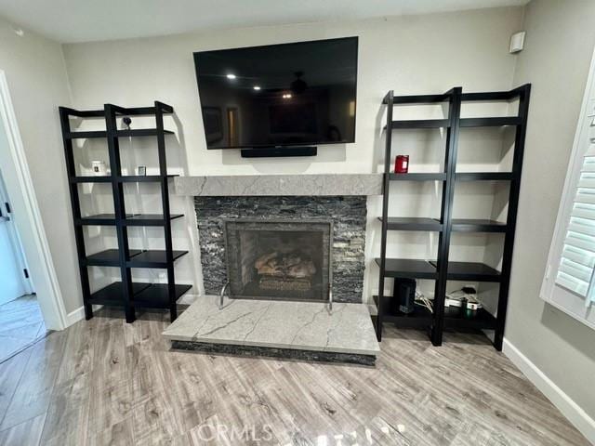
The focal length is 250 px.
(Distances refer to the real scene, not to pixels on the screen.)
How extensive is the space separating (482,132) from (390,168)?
0.76 m

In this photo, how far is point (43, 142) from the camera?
6.66ft

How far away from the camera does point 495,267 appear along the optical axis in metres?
1.97

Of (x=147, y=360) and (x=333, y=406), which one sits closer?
(x=333, y=406)

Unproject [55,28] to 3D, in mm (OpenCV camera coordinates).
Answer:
(-1874, -1507, 1935)

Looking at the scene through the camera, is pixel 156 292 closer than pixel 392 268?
No

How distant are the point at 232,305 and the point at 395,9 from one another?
2.65 meters

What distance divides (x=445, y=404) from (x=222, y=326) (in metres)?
1.56

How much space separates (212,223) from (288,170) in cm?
86

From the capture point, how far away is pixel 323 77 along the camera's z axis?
1.80 m

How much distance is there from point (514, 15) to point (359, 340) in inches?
100

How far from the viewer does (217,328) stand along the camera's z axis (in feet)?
6.36

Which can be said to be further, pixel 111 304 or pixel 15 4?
pixel 111 304

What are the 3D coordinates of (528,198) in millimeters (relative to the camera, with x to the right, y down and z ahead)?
(1532, -163, 1657)

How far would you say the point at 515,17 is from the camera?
5.79 feet

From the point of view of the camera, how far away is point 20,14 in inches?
69.2

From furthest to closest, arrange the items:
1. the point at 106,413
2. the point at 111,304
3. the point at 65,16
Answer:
the point at 111,304 > the point at 65,16 > the point at 106,413

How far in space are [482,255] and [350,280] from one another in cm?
112

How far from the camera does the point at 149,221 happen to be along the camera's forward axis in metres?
2.10

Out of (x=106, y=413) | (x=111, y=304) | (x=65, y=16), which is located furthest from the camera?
(x=111, y=304)

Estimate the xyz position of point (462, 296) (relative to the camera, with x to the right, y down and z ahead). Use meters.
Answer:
(1.41, 0.63, 2.13)

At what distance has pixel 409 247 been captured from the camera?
2176 mm

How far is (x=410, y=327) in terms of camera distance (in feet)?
7.11
